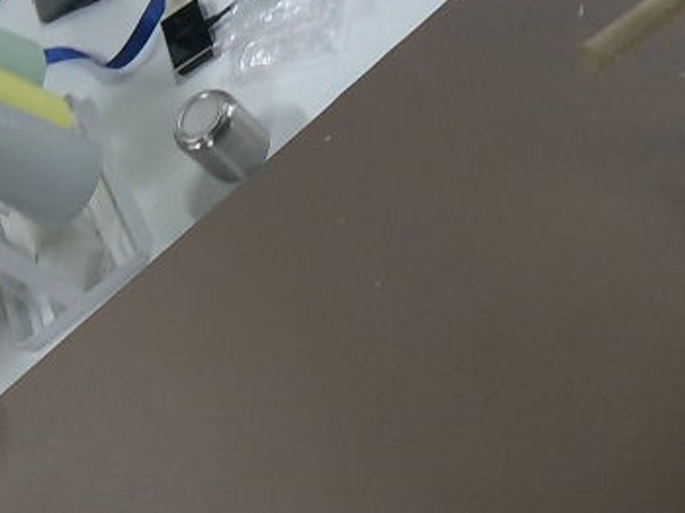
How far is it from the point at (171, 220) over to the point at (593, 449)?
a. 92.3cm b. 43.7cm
b
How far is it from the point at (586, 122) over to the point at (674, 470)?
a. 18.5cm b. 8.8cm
a
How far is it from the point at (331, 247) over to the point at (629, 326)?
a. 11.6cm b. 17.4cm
b
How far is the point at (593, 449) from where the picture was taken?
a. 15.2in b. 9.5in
a
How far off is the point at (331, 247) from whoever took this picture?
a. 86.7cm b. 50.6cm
b
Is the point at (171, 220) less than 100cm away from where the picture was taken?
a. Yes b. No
a
